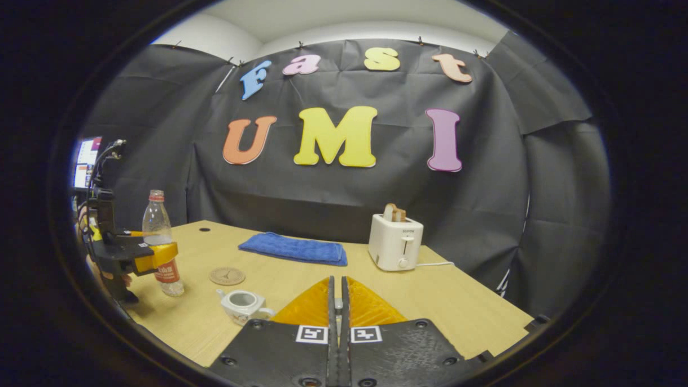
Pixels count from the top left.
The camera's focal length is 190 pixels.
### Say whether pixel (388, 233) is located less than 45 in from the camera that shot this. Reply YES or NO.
YES

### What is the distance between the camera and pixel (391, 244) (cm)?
48.7

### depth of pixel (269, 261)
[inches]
19.3

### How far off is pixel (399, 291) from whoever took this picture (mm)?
369

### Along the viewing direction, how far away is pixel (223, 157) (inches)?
33.0

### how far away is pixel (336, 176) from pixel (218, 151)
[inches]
28.8

